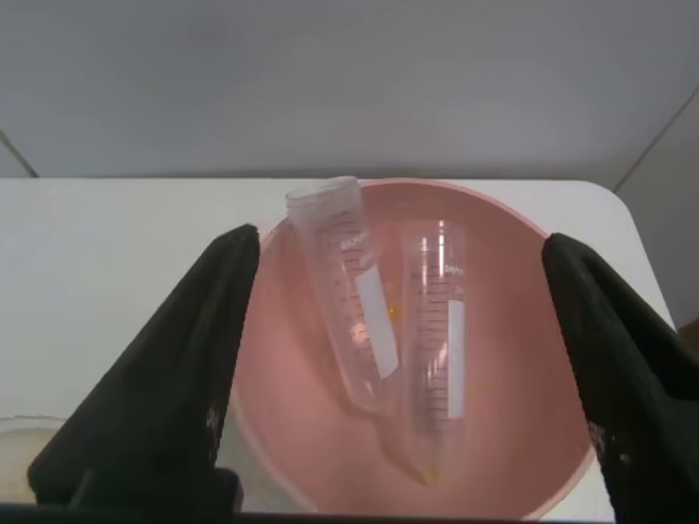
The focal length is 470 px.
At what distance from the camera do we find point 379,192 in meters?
0.221

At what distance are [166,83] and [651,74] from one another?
264 mm

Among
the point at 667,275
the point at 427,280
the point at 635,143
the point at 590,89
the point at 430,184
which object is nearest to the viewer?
the point at 430,184

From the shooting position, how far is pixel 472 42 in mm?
234

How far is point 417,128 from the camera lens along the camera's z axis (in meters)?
0.284

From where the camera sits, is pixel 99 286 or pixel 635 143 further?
pixel 635 143

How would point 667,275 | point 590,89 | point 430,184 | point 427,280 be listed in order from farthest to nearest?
point 667,275 > point 590,89 > point 427,280 > point 430,184

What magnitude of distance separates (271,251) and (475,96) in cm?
15.0

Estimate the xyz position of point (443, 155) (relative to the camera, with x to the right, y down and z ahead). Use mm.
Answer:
(61, -69, 304)

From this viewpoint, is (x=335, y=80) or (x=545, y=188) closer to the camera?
(x=335, y=80)

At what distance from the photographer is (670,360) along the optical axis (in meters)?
0.077

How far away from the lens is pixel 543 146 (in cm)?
30.3

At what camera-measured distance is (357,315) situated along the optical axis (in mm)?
227

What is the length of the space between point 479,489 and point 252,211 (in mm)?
199

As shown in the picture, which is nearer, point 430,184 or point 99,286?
point 430,184

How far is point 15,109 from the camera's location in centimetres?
25.6

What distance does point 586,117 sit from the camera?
28.3 cm

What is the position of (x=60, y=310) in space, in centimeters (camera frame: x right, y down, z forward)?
(-15.6, 2.6, 25.7)

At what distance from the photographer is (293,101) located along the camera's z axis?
0.260 m

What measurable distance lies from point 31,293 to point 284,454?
18.3 cm

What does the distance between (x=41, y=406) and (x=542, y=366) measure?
24.0cm

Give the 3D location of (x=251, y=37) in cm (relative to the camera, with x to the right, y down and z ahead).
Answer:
(-4.7, -10.7, 22.6)

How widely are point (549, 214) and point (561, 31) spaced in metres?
0.115
